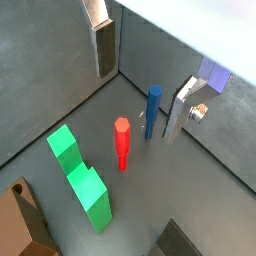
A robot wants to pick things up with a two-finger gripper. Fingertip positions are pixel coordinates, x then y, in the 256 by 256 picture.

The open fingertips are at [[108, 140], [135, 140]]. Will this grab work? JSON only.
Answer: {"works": true}

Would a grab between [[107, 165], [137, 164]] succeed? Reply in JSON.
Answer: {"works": false, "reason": "misses"}

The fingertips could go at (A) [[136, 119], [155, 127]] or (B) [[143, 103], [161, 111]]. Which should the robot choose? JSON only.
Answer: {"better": "B", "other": "misses"}

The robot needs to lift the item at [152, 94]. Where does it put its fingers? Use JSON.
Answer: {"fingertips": [[141, 103], [164, 109]]}

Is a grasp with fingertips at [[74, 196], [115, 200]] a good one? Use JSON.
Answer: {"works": true}

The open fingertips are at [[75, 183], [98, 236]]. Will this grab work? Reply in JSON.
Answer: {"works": true}

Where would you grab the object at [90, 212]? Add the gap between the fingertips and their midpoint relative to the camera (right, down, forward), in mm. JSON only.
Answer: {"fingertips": [[76, 217], [108, 183]], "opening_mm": 53, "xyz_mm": [-42, 71, 209]}

